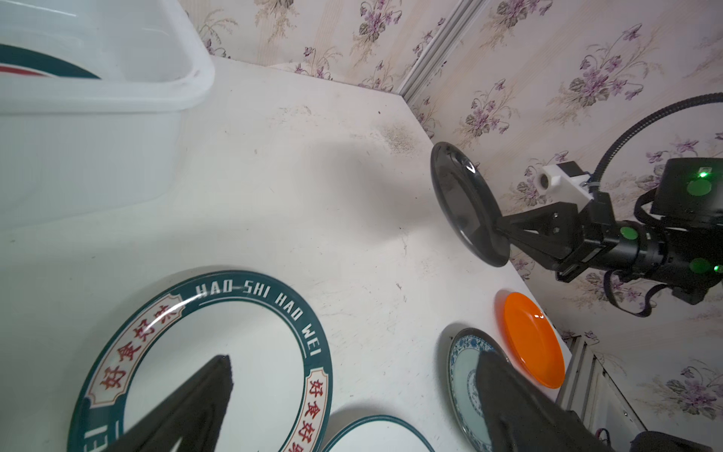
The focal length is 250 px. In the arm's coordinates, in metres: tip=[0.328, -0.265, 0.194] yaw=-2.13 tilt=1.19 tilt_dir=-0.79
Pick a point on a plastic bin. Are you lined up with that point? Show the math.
Plastic bin: pixel (89, 134)
Going straight down, the gripper lands at: (256, 403)
Gap right in the picture ≈ -0.150 m
Gap up in the picture ≈ 0.116 m
Picture right, in the arm's axes = (cos(yaw), sin(yaw)) = (cos(-2.13), sin(-2.13)) = (-0.531, -0.848)
Picture up, in the arm's axes = (-sin(yaw), cos(yaw)) = (0.848, -0.531)
Move = gap right × picture right + gap up × picture up = -0.150 × (-0.531, -0.848) + 0.116 × (0.848, -0.531) = (0.178, 0.066) m
Goal = tip + move = (0.328, -0.265) + (0.178, 0.066) = (0.506, -0.199) m
Length of the move = √(0.178² + 0.066²) = 0.190 m
Lined up (within 0.02 m)? 0.190 ≥ 0.02, so no
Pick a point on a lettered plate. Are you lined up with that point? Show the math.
Lettered plate: pixel (237, 314)
Going straight down, the gripper lands at: (256, 403)
Gap right in the picture ≈ -0.034 m
Gap up in the picture ≈ 0.065 m
Picture right, in the arm's axes = (cos(yaw), sin(yaw)) = (cos(-2.13), sin(-2.13)) = (-0.531, -0.848)
Picture up, in the arm's axes = (-sin(yaw), cos(yaw)) = (0.848, -0.531)
Move = gap right × picture right + gap up × picture up = -0.034 × (-0.531, -0.848) + 0.065 × (0.848, -0.531) = (0.073, -0.006) m
Goal = tip + move = (0.328, -0.265) + (0.073, -0.006) = (0.401, -0.271) m
Length of the move = √(0.073² + (-0.006)²) = 0.073 m
Lined up (within 0.02 m)? 0.073 ≥ 0.02, so no
